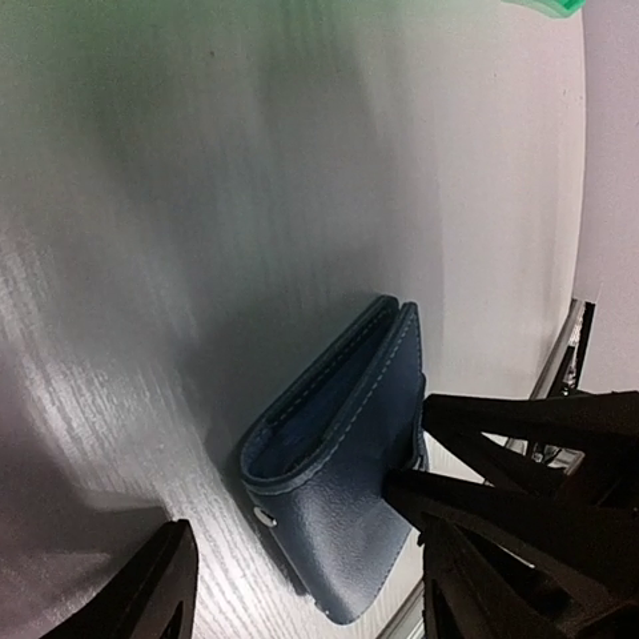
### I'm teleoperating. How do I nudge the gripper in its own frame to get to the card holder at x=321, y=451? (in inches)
Right by 0.1 in / up by 0.7 in / forward by 0.5 in.

